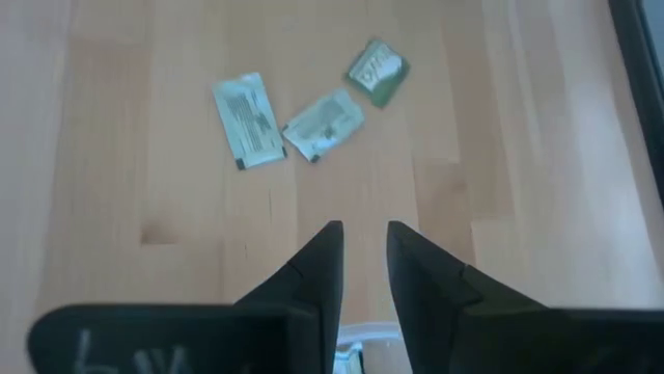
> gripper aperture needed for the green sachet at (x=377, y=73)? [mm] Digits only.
40
